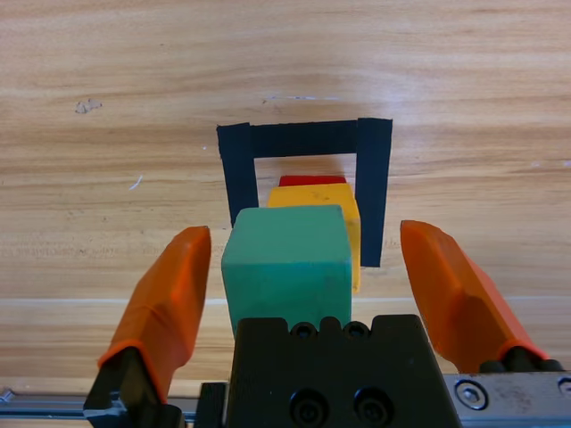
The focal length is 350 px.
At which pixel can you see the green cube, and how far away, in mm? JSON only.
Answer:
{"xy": [286, 266], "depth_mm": 110}

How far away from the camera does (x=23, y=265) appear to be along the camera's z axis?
264 millimetres

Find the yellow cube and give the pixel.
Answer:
[350, 221]

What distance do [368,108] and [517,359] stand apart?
15.1cm

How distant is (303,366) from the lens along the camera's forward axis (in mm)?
70

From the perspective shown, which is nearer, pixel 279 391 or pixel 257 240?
pixel 279 391

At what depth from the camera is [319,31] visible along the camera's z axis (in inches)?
7.21

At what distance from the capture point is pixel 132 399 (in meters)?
0.077

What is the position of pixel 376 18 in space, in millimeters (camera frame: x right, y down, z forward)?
(47, -102, 179)

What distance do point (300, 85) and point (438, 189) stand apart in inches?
4.19

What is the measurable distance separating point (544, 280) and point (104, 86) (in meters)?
0.314

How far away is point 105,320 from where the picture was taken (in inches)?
11.21

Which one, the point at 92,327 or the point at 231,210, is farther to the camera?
the point at 92,327

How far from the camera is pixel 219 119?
0.679ft

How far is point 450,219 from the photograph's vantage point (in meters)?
0.227

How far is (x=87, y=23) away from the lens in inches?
7.38

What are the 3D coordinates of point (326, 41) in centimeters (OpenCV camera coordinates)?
(2.2, -9.3, 18.5)

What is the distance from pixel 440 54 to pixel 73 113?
0.213 meters

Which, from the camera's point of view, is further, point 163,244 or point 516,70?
point 163,244
